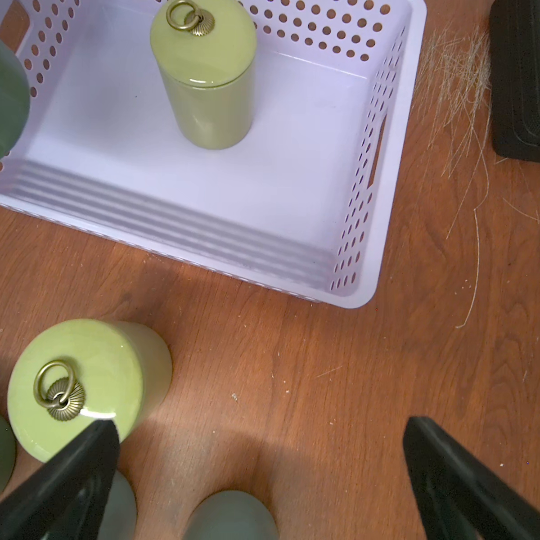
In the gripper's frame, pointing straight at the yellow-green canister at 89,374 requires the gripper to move down.
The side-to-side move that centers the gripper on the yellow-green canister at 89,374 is 10 centimeters to the left.
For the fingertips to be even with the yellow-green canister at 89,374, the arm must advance 7 centimeters.
